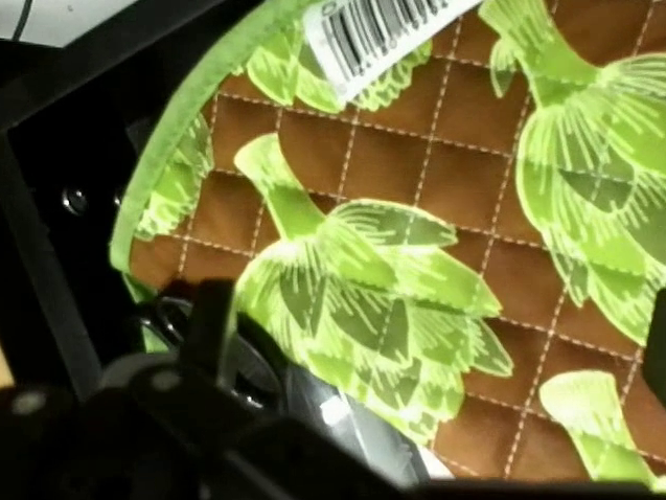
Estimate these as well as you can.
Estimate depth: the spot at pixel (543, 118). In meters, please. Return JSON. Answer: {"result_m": 0.203}
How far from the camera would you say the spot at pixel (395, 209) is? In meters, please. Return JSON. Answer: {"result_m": 0.222}
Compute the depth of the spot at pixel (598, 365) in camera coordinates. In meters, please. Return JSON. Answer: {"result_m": 0.211}
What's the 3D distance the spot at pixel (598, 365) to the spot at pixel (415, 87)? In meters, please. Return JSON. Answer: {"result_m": 0.090}
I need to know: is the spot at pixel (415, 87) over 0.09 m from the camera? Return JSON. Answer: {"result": true}
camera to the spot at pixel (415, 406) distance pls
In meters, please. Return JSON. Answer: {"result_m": 0.230}
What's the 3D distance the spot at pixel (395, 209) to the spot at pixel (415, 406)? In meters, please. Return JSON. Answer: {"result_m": 0.059}
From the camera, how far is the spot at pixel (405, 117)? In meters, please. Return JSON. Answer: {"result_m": 0.213}
